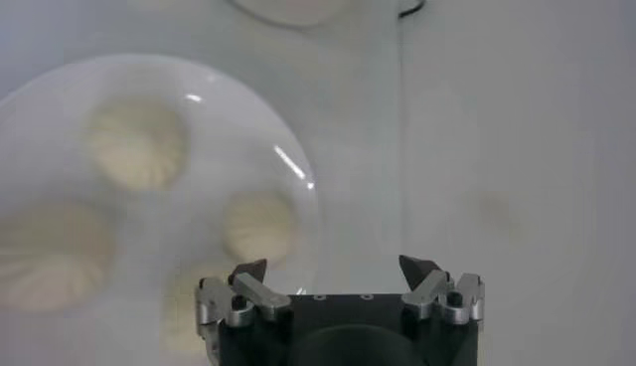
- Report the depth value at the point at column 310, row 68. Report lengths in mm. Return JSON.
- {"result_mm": 448}
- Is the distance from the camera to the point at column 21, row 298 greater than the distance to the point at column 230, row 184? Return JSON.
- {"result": false}
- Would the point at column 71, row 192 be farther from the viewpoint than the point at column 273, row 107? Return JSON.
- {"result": false}
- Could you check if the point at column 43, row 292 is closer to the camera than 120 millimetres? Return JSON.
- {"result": false}
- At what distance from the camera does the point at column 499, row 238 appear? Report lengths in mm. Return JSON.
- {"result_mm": 407}
